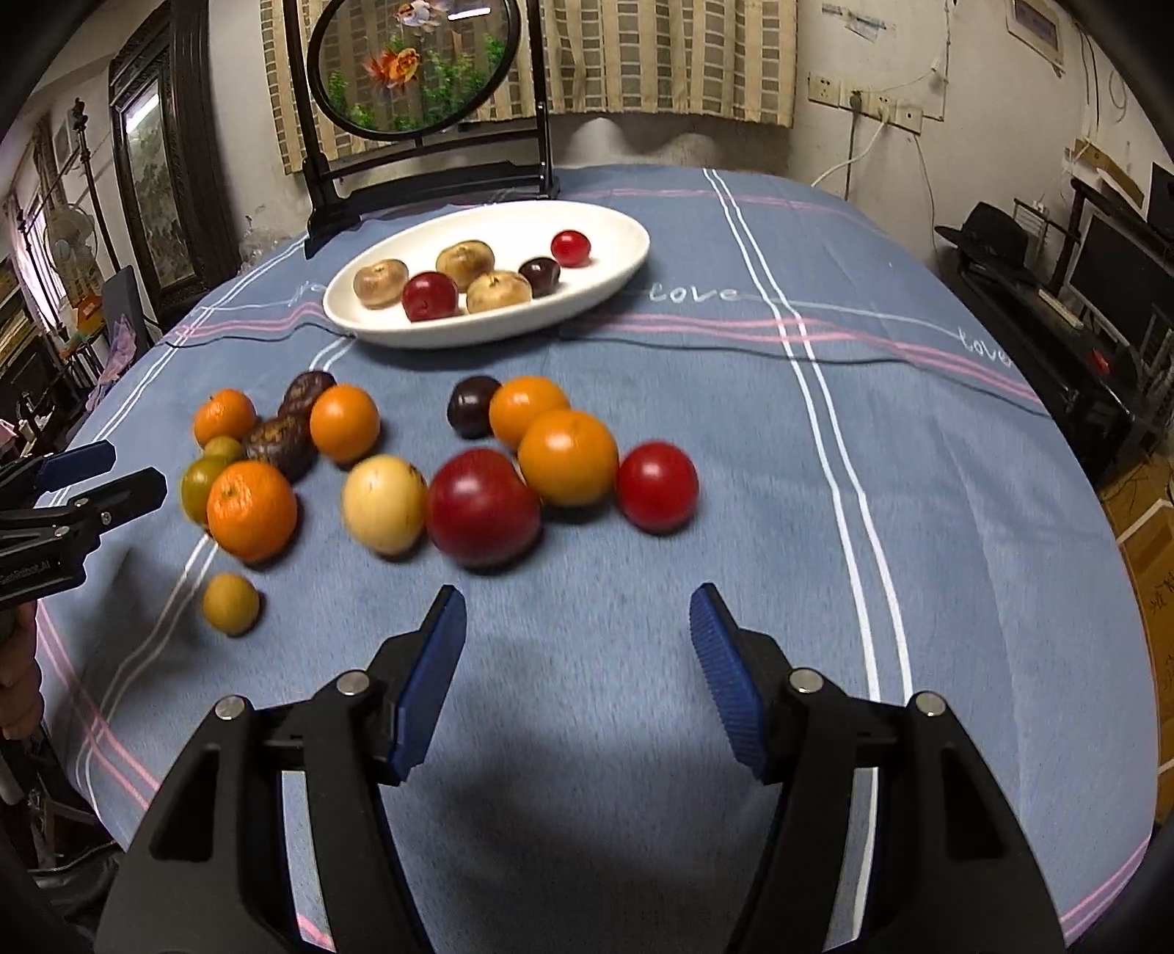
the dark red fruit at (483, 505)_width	39 mm
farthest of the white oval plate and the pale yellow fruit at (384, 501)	the white oval plate
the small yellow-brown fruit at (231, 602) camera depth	139 mm
